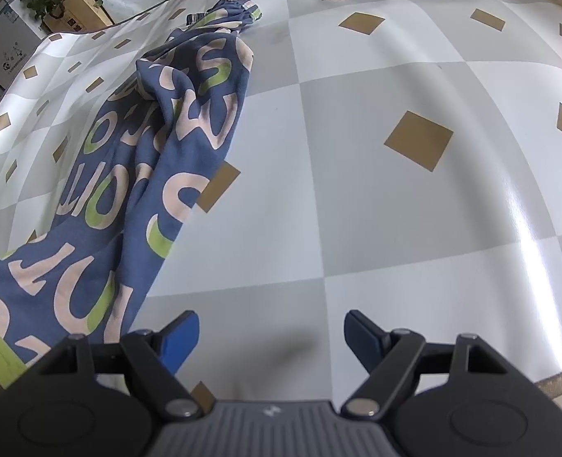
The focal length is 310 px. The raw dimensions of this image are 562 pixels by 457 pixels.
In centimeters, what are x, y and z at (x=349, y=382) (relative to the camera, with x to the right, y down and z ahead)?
(4.1, 8.9, 15.9)

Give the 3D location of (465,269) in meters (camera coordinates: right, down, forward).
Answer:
(0.114, 0.024, 0.164)

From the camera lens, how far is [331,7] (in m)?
0.378

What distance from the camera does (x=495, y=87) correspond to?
0.693 feet

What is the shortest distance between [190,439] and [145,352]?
0.039m

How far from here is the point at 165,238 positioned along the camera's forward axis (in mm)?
231

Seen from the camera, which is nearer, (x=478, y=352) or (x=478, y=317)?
(x=478, y=352)

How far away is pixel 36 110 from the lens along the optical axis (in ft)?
1.788

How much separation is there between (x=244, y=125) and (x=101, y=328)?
216 mm

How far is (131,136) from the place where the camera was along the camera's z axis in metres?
0.313

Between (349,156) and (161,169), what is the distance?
14.9cm

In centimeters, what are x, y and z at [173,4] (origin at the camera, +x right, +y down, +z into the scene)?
(-29.1, -63.1, 64.5)

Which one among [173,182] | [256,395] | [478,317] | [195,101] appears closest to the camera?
[478,317]

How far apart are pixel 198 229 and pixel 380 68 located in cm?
22.3

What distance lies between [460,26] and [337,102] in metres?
0.212

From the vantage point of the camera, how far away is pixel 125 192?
27.4cm

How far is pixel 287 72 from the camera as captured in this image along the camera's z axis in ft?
0.935

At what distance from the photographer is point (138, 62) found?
33.0 cm

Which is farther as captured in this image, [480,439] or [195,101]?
[195,101]

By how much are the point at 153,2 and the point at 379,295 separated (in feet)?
5.901

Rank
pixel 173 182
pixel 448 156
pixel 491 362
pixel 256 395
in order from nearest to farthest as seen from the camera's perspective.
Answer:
1. pixel 491 362
2. pixel 256 395
3. pixel 448 156
4. pixel 173 182

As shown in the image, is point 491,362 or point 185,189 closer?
point 491,362

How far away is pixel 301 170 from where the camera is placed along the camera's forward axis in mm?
229
